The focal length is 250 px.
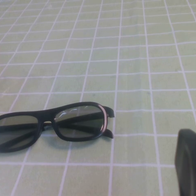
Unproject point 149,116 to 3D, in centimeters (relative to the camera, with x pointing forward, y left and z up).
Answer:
(32.2, -6.7, -2.4)

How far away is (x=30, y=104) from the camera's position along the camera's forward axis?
14.66 inches

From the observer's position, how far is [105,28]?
536 mm

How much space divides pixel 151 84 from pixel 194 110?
3.04 inches

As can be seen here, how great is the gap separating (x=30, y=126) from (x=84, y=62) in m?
0.17

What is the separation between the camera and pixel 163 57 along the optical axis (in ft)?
1.39

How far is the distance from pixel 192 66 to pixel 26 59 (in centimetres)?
29.8

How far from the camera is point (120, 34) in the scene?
506 millimetres

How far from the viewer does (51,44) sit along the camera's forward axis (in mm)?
510

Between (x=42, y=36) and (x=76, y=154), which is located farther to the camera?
(x=42, y=36)

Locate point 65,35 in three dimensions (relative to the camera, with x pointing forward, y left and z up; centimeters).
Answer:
(53.4, 7.0, 13.4)

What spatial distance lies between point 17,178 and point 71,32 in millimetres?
354

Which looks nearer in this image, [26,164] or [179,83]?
[26,164]

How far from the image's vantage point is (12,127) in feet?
1.06

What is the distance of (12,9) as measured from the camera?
2.266 feet

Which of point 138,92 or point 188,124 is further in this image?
point 138,92

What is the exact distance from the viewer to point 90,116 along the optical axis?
314 millimetres
